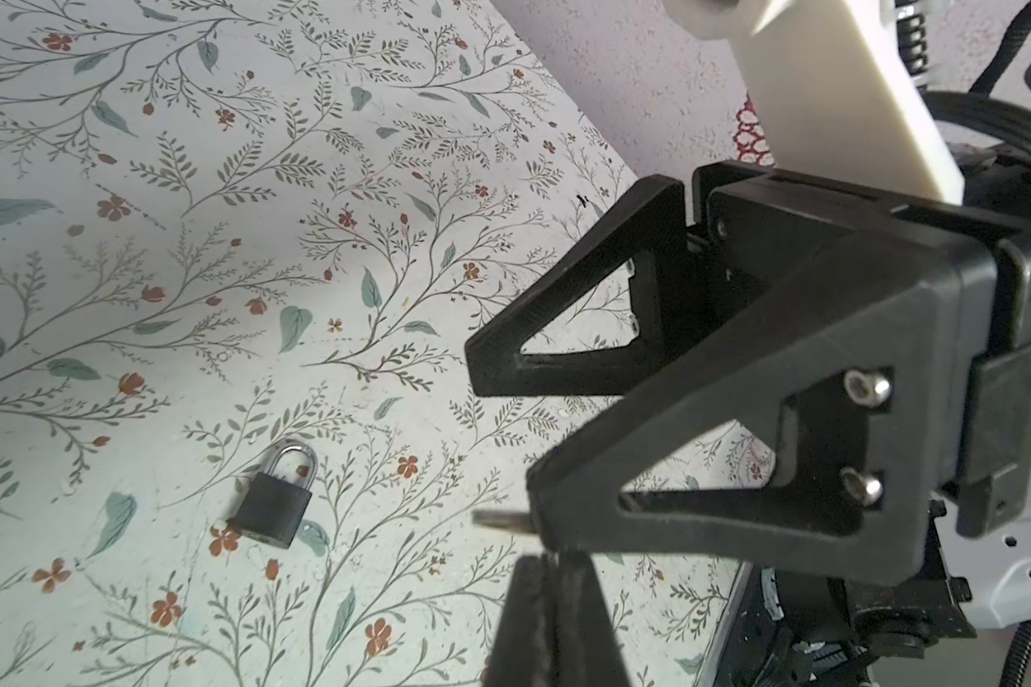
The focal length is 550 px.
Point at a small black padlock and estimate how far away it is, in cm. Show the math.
Location: (272, 507)
Edge pixels: (251, 478), (307, 505)
Size in pixels = √((307 − 251)² + (505 − 478)²) = 62 px
Physical size ≈ 3.3 cm
Distance = focal length × physical size / size in pixels = 550 × 3.3 / 62 = 29.3 cm
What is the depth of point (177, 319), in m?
0.334
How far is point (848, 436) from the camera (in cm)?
10.9
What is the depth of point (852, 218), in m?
0.117
